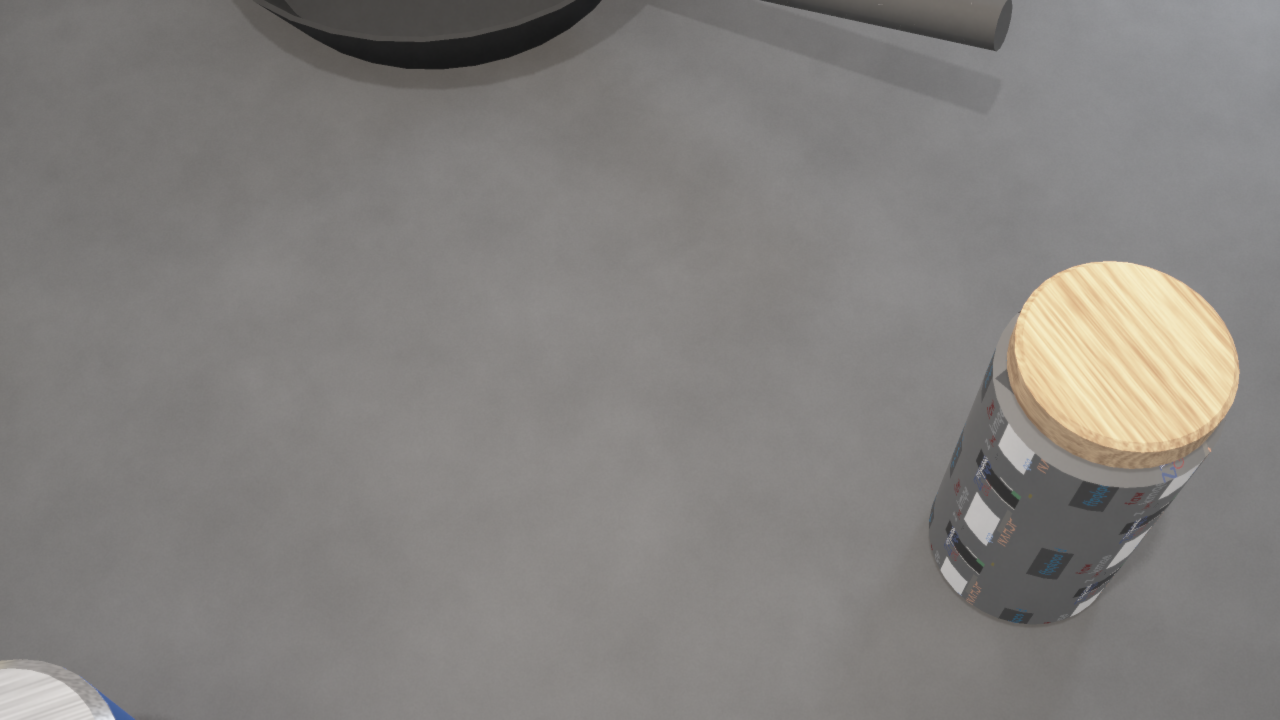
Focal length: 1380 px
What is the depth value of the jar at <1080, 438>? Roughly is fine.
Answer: 392 millimetres.
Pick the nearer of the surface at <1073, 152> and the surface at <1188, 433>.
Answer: The surface at <1188, 433>.
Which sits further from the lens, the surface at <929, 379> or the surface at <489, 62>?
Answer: The surface at <489, 62>.
